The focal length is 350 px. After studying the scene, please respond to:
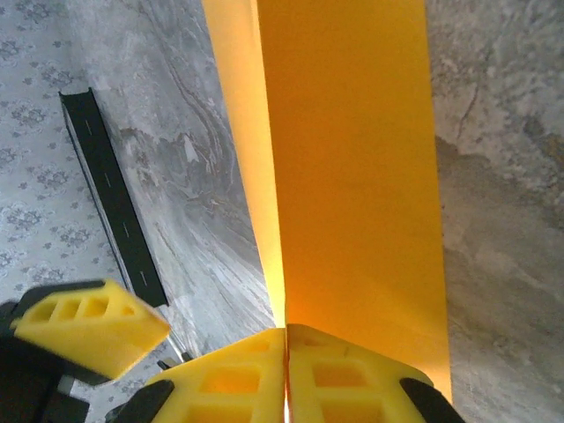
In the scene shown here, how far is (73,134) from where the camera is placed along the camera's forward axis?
0.541m

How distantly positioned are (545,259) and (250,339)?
6.4 centimetres

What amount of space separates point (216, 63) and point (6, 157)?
63.9 centimetres

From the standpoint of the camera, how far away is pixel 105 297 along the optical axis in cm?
15.6

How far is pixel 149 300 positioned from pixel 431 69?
551mm

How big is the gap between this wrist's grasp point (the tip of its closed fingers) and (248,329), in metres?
0.152

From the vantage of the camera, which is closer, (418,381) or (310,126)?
(418,381)

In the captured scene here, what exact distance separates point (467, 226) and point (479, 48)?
3.6 centimetres

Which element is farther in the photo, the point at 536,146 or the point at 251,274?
the point at 251,274

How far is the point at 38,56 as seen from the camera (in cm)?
60.9

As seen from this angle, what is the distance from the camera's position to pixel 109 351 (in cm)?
16.0

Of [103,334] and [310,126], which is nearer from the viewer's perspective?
[310,126]

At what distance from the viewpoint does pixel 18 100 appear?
599 millimetres

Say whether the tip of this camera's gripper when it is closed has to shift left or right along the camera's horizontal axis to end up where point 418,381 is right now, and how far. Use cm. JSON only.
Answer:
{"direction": "right", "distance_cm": 2.4}

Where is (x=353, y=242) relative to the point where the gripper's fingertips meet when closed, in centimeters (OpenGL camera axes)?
(1.8, 2.7, -0.1)

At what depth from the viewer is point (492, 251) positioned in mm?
72

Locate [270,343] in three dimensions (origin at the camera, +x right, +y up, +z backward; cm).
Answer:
(-0.3, -3.1, -8.0)

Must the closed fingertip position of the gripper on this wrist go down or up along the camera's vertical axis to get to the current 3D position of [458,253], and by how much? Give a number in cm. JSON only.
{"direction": "up", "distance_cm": 2.6}

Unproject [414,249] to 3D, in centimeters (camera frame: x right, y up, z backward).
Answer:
(3.3, -1.0, -8.6)

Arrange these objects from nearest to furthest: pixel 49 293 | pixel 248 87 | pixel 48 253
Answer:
1. pixel 248 87
2. pixel 49 293
3. pixel 48 253

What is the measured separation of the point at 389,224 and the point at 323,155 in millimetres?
24

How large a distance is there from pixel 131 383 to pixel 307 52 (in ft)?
2.736

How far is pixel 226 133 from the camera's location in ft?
0.536

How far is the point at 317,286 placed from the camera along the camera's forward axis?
10.4 cm

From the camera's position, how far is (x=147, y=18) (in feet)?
0.673

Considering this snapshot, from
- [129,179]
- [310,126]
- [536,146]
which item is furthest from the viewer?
[129,179]

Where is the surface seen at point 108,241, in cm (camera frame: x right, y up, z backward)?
(-34.4, -5.9, -67.5)
